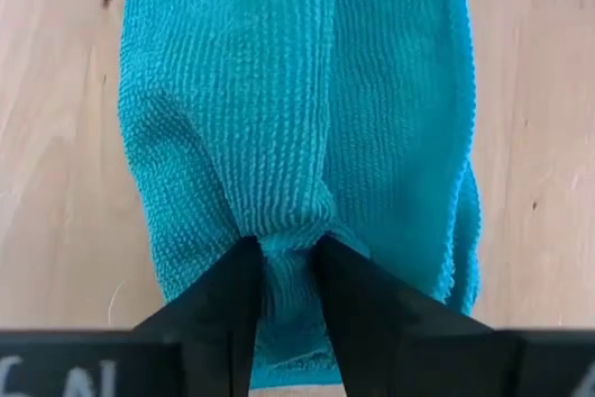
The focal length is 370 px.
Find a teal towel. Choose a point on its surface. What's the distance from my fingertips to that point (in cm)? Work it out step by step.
Where the fingertips would meet: pixel (295, 258), depth ≈ 10.9 cm
Teal towel: pixel (296, 95), depth ≈ 10.2 cm
Ahead = object depth - fingertip depth = 10.2 - 10.9 = -0.7 cm
Right of the fingertips ≈ 0.0 cm
Down from the fingertips ≈ -4.7 cm
Distance = sqrt(ahead^2 + right^2 + down^2) = sqrt((-0.7)^2 + 0.0^2 + (-4.7)^2) = 4.8 cm
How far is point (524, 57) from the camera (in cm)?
11.3
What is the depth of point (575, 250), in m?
0.113
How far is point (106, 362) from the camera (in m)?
0.035
